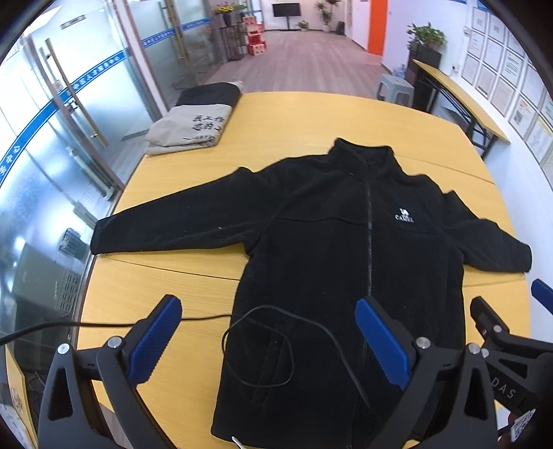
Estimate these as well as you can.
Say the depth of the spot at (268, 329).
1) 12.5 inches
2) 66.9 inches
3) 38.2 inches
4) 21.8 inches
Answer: 1
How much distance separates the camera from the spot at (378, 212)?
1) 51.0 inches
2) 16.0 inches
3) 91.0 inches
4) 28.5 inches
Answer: 2
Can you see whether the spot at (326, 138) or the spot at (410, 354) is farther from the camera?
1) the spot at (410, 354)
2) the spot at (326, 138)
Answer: 2
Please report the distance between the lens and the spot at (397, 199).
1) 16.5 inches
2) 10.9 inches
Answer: 1
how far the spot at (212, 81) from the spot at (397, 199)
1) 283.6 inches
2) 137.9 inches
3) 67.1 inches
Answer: 2
